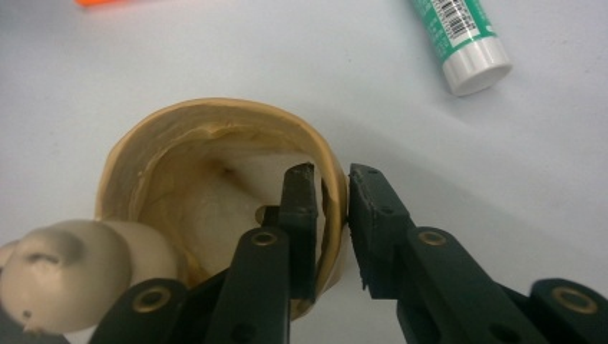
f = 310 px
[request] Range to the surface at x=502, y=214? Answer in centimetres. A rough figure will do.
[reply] About 14 cm
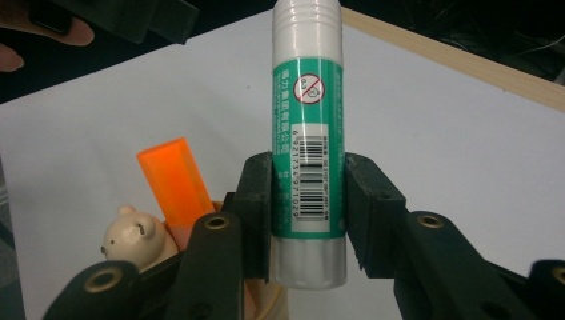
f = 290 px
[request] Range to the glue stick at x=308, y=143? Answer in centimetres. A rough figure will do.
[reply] About 8 cm
